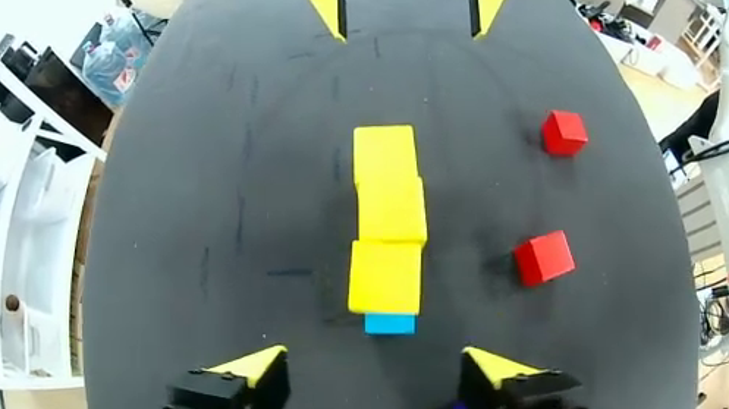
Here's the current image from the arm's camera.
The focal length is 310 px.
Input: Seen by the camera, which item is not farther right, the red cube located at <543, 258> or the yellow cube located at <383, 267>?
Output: the yellow cube
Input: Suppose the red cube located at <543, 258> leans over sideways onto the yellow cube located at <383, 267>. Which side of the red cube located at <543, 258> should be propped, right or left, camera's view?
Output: left
